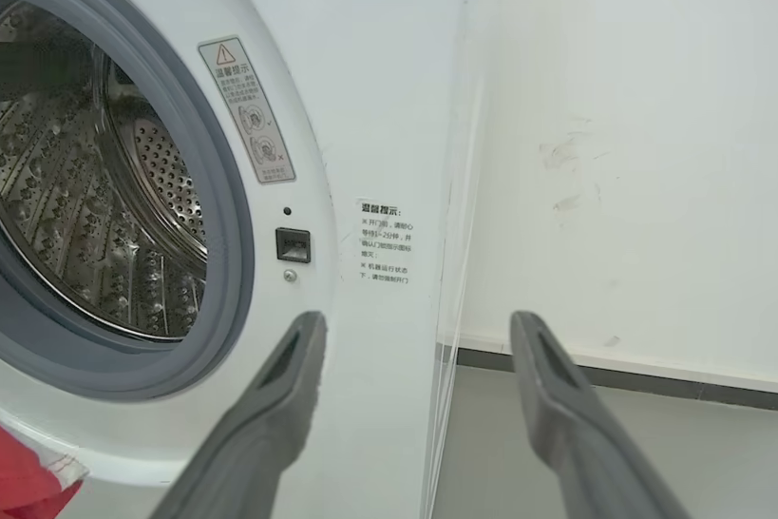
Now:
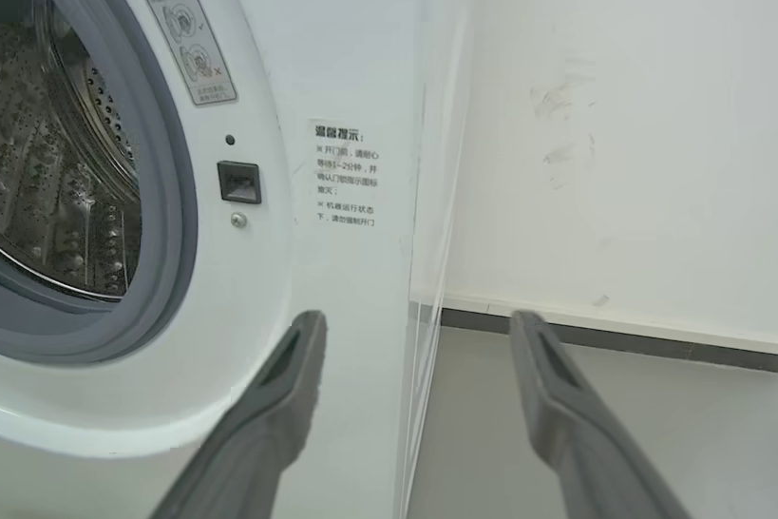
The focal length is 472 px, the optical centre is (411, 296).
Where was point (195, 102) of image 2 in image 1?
[259, 180]
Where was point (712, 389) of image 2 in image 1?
[724, 428]
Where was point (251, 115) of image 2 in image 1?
[306, 192]
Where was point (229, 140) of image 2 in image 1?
[286, 211]
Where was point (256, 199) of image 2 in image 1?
[306, 258]
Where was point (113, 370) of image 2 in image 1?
[165, 405]
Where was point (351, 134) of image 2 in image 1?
[391, 210]
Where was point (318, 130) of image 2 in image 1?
[364, 207]
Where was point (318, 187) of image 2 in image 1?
[362, 252]
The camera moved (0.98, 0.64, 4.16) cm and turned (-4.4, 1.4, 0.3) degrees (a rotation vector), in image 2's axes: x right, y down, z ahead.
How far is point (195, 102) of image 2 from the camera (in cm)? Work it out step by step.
Same point in image 1: (259, 180)
Lens distortion: small
With the camera's turn undone = (259, 180) rotated by (4.4, -1.4, -0.3) degrees = (242, 140)
Parallax in x = 242 - 195 = 47 px
Pixels from centre = 242 - 411 = -169 px
Depth = (focal length · move right - pixels from centre · move ahead) / parallax = (472 · 0.98 - (-169) · 4.16) / 47 = (462.56 - (-703.04)) / 47 = 1165.6 / 47 = 24.8 cm
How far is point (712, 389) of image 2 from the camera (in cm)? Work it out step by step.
Same point in image 1: (724, 428)
Lens distortion: small
With the camera's turn undone = (724, 428) rotated by (4.4, -1.4, -0.3) degrees = (703, 386)
Parallax in x = 703 - 712 = -9 px, too small to triangulate
Depth ≈ 86.3 cm
